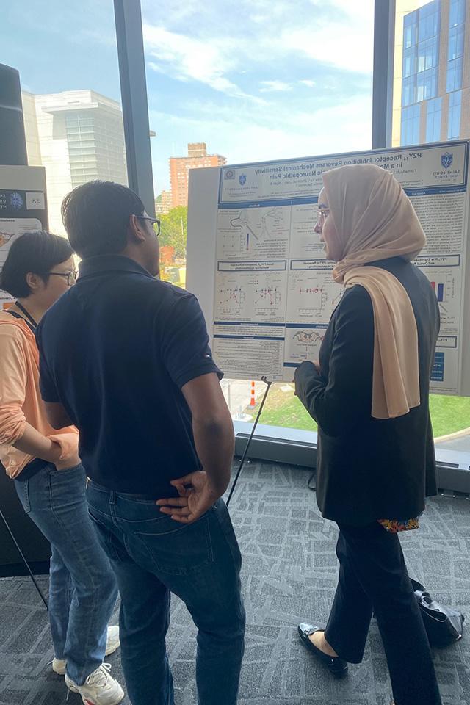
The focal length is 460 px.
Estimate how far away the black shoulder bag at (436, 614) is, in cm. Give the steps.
Endpoints: (414, 579), (435, 648)
Real size ≈ 25.9 cm
Size in the image = √((435 − 414)² + (648 − 579)²) = 72 px
Distance from the camera = focal length × real size ÷ size in the image = 460 × 25.9 ÷ 72 = 165.5 cm
